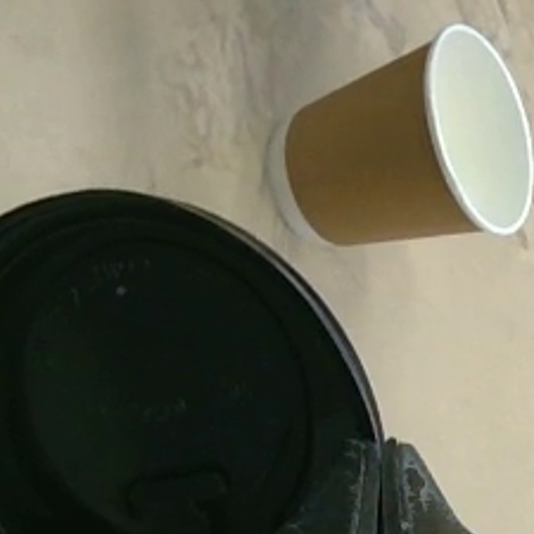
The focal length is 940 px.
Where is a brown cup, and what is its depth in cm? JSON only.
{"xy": [414, 150], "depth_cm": 35.6}
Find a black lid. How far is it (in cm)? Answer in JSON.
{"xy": [136, 392], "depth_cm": 16.6}
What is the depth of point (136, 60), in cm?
35.1
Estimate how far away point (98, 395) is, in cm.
16.7
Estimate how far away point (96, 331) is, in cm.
16.4
